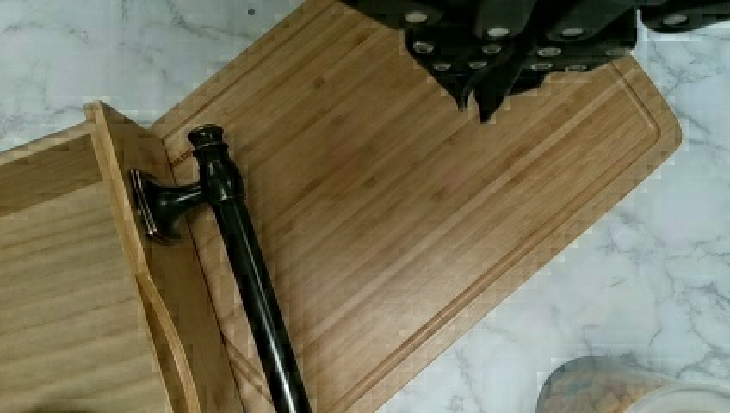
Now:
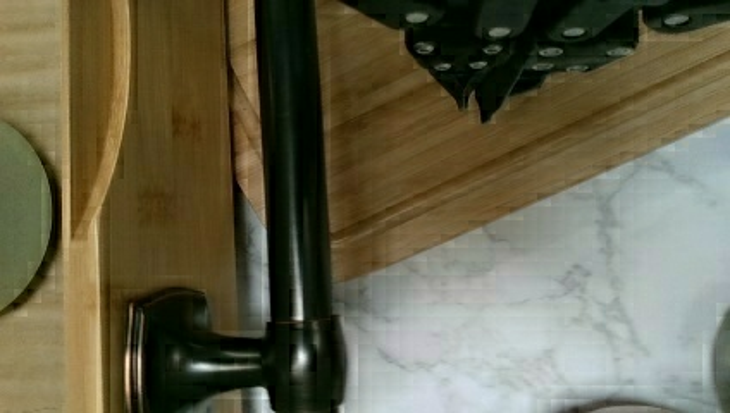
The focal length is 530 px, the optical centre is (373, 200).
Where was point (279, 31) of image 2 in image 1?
[269, 340]
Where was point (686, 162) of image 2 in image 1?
[496, 321]
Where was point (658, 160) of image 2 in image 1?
[482, 324]
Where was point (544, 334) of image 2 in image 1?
out of view
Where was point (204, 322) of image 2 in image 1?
out of view
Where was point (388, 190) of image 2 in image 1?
[340, 384]
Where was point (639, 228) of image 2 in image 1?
[483, 365]
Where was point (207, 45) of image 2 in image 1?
[211, 332]
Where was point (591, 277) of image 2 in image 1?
[466, 401]
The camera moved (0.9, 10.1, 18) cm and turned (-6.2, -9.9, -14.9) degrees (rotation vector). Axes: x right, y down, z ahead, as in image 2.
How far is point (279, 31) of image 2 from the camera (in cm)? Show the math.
Same point in image 1: (269, 340)
Lens distortion: small
Corrected for the turn = (269, 340) rotated by (6.2, 9.9, 14.9) degrees = (338, 260)
Shift in y = 260 - 31 = 229 px
Pixels from centre = 260 - 200 = 60 px
Depth = (focal length × move down - pixels from centre × move ahead) / shift = (530 × 10.1 - 60 × 18) / 229 = (5353 - 1080) / 229 = 4273 / 229 = 18.7 cm
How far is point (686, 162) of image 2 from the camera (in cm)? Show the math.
Same point in image 1: (496, 321)
Lens distortion: small
Corrected for the turn = (496, 321) rotated by (6.2, 9.9, 14.9) degrees = (563, 307)
Shift in y = 307 - 162 = 145 px
Pixels from centre = 307 - 200 = 107 px
Depth = (focal length × move down - pixels from centre × move ahead) / shift = (530 × 10.1 - 107 × 18) / 145 = (5353 - 1926) / 145 = 3427 / 145 = 23.6 cm
